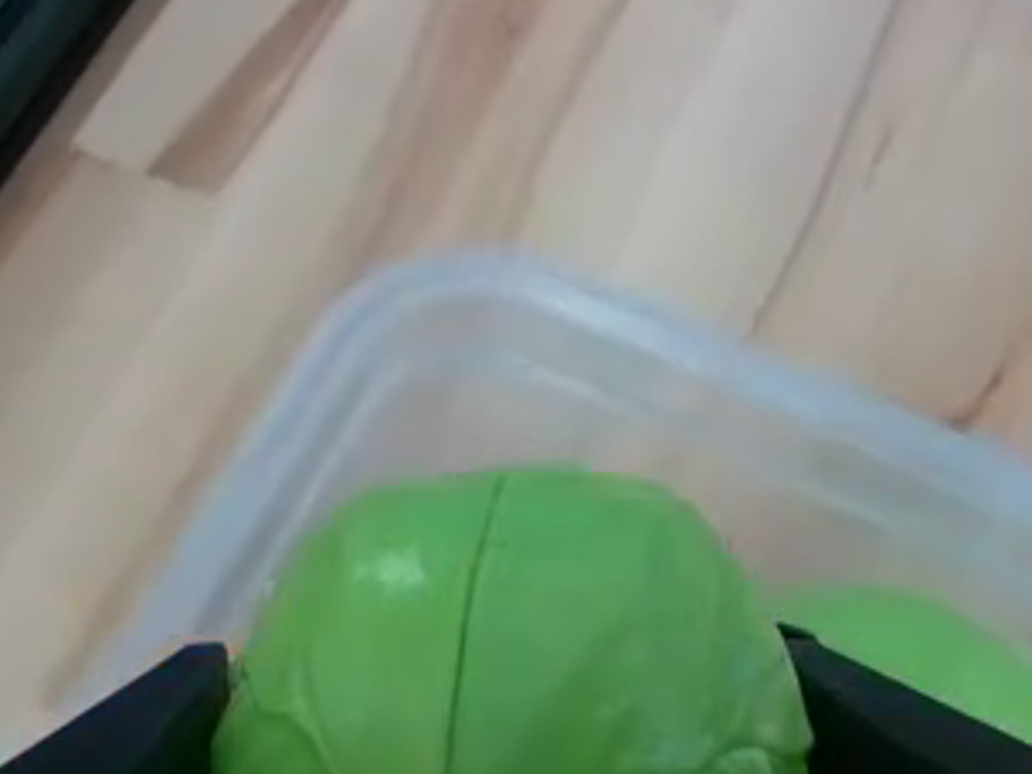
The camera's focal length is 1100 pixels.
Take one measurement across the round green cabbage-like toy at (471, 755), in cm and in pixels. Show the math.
True size ≈ 4.8 cm
Edge pixels: (212, 755), (806, 755)
Size in the image = 806 - 212 = 594 px
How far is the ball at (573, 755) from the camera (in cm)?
8.7
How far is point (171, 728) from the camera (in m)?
0.09
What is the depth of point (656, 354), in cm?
16.4
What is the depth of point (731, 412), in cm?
23.0
